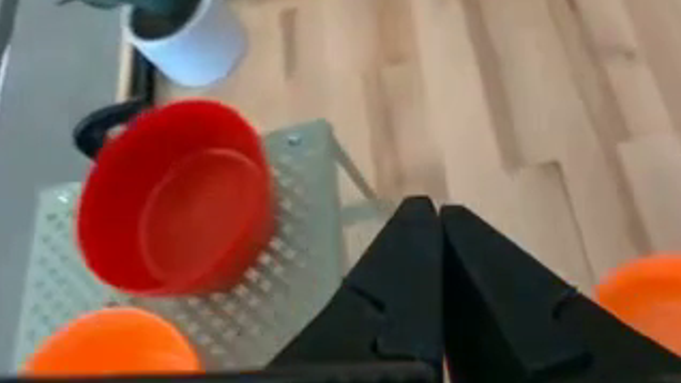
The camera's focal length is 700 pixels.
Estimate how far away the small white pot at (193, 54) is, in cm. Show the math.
True span ≈ 8.7 cm
Edge pixels: (155, 63), (223, 1)
Span in pixels = √((223 - 155)² + (63 - 1)²) = 92 px
Distance = focal length · true span / span in pixels = 700 · 8.7 / 92 = 66.2 cm
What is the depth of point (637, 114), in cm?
53.7
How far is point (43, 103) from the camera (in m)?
2.106
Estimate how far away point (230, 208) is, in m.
0.434
